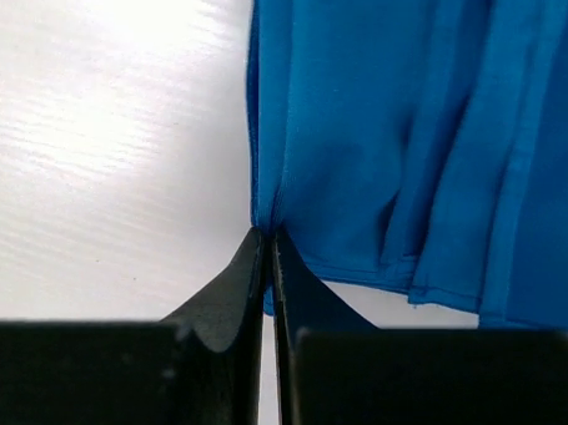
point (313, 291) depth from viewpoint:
0.099 m
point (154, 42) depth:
0.155 m
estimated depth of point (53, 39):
0.153 m
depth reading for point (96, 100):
0.162 m
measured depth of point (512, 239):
0.171 m
